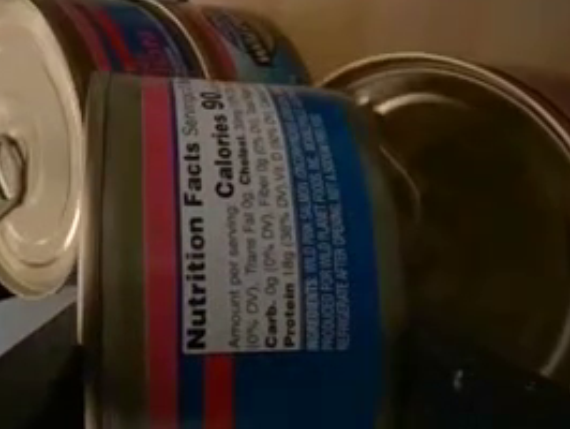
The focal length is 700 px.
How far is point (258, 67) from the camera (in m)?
0.20
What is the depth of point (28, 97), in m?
0.17
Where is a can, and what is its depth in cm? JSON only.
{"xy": [249, 202], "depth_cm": 9.4}
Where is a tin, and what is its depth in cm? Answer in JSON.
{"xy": [35, 41], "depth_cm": 16.7}
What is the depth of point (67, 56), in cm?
15.9
